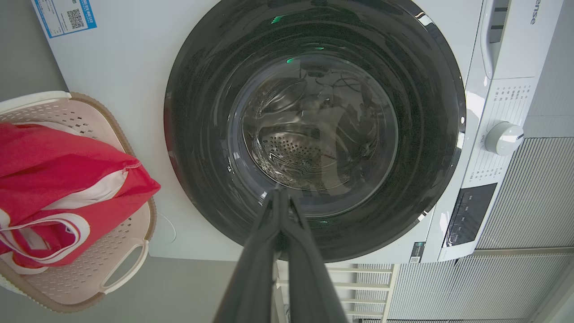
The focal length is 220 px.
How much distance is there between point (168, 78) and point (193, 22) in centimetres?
8.7

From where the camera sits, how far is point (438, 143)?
0.305 meters

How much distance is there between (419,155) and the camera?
1.073 ft

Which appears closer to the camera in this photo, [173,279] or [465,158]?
[465,158]

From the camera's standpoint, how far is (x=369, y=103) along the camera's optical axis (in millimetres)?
342

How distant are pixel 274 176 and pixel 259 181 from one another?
3.1 centimetres

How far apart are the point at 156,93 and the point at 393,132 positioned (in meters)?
0.388

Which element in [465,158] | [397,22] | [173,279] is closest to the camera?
[397,22]

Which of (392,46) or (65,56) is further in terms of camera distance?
(65,56)

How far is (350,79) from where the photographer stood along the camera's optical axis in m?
0.329

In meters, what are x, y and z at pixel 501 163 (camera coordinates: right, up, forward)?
(0.353, -0.012, 0.349)

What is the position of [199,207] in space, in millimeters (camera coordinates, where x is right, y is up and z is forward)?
(-153, -91, 388)

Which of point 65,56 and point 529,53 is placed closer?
point 529,53

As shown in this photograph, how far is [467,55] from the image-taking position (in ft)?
0.894

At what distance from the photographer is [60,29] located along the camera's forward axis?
337 mm

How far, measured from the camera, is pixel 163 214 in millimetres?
476

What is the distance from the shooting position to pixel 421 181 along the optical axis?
13.21 inches

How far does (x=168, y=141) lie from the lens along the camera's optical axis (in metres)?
0.355

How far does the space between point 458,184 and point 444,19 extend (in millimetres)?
258

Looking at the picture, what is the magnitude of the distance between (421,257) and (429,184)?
213mm

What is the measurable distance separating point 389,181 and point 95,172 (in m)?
0.460

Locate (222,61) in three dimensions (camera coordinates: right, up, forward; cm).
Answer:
(-8.8, 13.0, 29.9)

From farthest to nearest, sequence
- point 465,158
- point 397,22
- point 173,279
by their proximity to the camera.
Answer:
point 173,279 → point 465,158 → point 397,22
